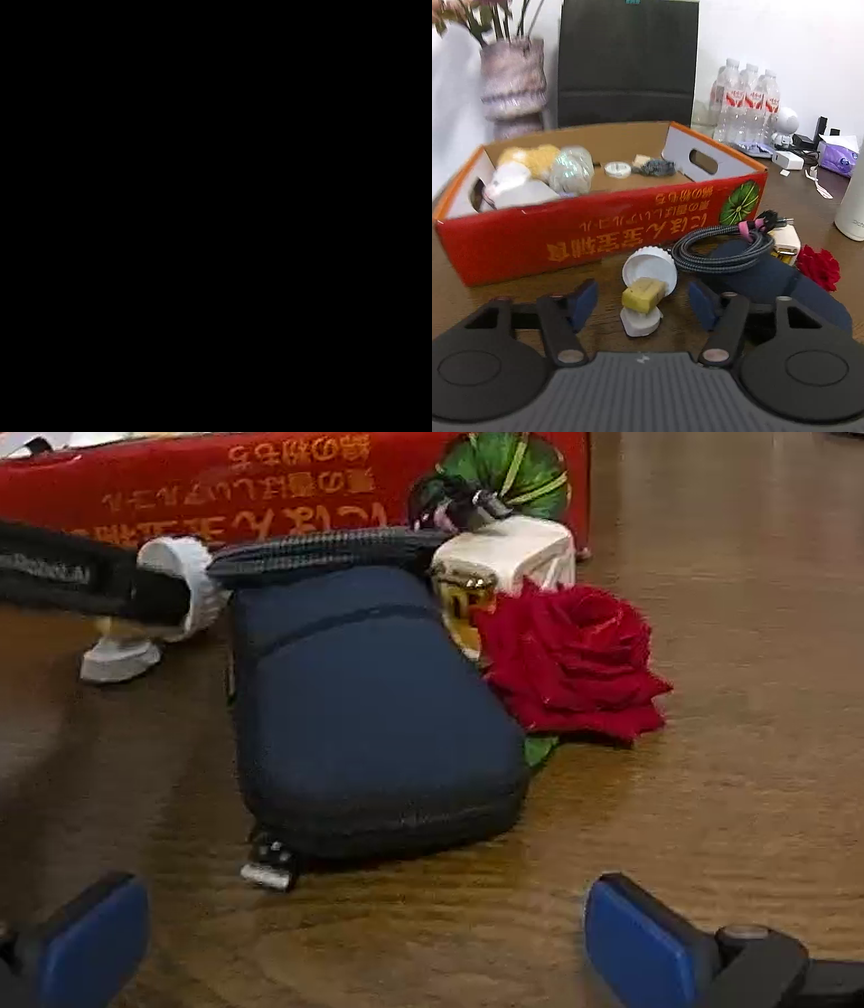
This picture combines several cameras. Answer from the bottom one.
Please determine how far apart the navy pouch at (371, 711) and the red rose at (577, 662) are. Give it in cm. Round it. 6 centimetres
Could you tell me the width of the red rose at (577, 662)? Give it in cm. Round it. 5 centimetres
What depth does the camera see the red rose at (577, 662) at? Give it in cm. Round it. 23 centimetres
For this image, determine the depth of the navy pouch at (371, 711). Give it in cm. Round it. 21 centimetres
